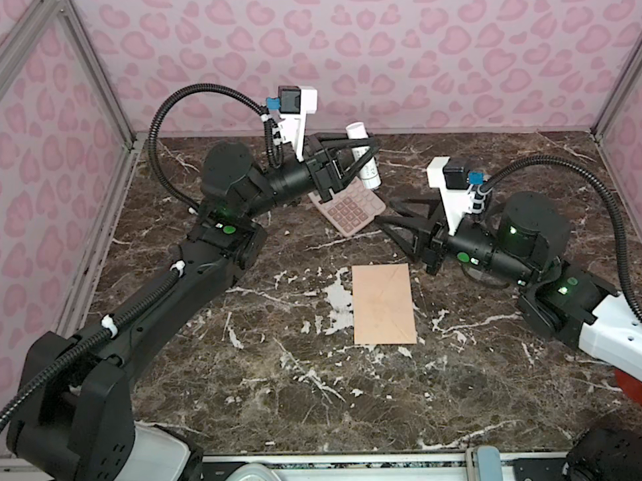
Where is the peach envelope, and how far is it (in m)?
(384, 313), 0.929 m
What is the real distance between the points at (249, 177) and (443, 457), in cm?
57.1
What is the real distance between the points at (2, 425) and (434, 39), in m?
0.973
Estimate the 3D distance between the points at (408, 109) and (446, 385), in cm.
64.1
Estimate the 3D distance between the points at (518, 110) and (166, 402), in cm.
99.6
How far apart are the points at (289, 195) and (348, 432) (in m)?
0.431
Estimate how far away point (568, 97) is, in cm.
120.0
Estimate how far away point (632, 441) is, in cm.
62.0
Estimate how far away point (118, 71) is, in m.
1.127
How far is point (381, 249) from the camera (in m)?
1.023
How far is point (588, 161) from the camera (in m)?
1.176
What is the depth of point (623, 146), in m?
1.201
